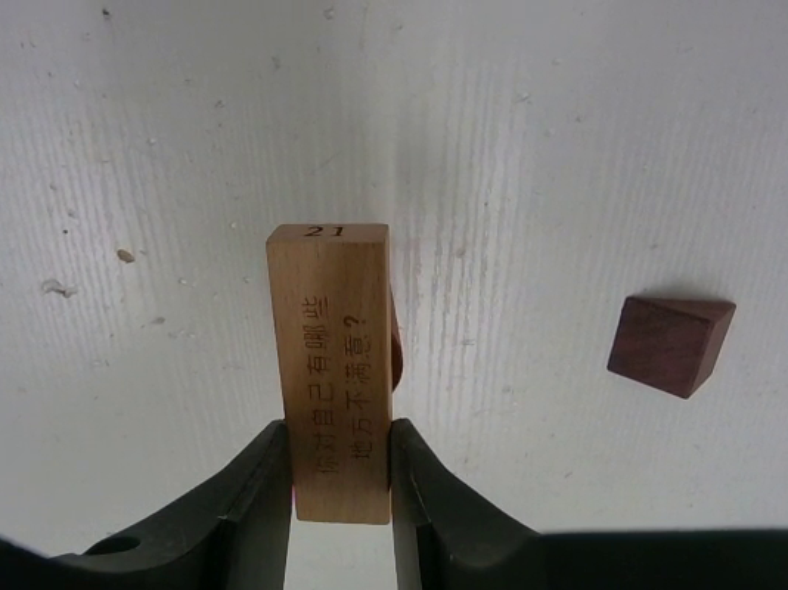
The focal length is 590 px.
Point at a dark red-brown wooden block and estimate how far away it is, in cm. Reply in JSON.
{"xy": [666, 347], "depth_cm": 19.8}
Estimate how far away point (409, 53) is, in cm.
16.9
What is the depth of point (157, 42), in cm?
16.6
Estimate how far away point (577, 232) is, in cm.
19.3
